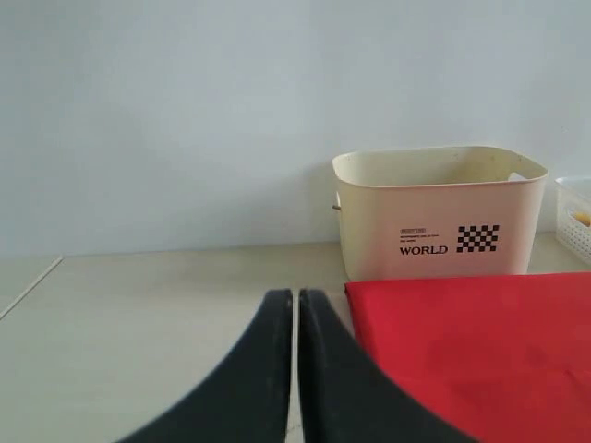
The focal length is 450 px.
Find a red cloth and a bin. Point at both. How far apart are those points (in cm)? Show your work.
Red cloth: at (491, 351), depth ~ 43.1 cm
Bin: at (429, 211), depth ~ 52.8 cm
Gap in the image plane ~ 13.2 cm
Depth gap = 52.8 - 43.1 = 9.7 cm
Straight-line distance = sqrt(gap in the image plane**2 + depth gap**2) = sqrt(13.2**2 + 9.7**2) = 16.4 cm
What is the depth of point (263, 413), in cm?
6.5
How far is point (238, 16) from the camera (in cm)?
59.1
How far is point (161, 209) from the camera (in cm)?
69.1
